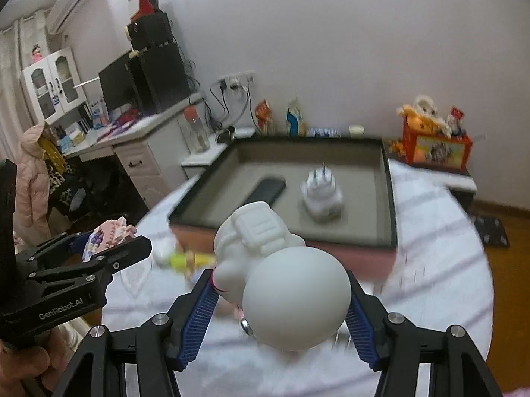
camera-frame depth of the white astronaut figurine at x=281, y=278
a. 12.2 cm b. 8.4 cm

b

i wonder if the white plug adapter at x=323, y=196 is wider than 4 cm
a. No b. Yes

b

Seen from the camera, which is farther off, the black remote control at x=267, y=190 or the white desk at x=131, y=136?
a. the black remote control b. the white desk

b

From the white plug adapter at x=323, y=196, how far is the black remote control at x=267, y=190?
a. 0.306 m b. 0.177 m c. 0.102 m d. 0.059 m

c

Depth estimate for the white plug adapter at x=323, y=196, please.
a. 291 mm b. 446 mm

a

